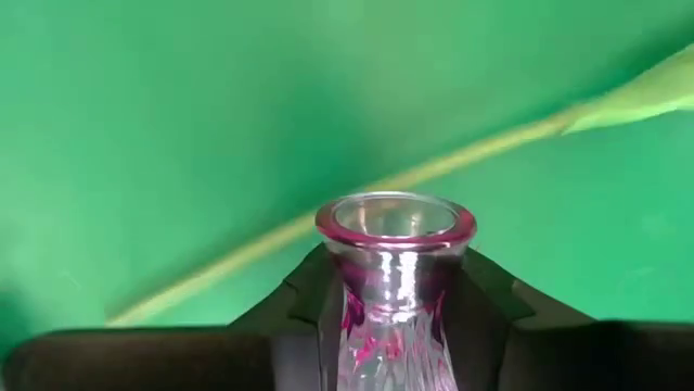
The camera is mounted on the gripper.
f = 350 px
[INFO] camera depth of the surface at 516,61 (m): 0.141
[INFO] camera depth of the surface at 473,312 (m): 0.071
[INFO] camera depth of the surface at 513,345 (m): 0.057
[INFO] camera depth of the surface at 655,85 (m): 0.137
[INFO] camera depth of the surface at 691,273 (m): 0.174
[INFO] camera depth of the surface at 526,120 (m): 0.148
